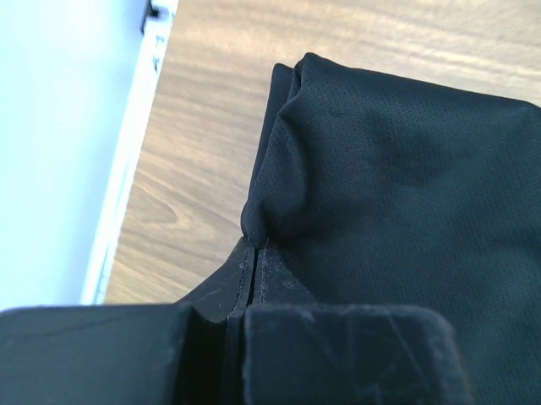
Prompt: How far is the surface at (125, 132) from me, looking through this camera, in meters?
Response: 0.233 meters.

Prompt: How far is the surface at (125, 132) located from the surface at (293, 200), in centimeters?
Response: 14.8 centimeters.

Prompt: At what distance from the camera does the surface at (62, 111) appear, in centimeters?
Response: 21.0 centimeters.

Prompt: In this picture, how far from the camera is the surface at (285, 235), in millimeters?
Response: 159 millimeters.

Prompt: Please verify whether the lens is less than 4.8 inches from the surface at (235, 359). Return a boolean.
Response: True

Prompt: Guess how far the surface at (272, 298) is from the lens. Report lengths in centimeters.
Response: 8.0 centimeters.

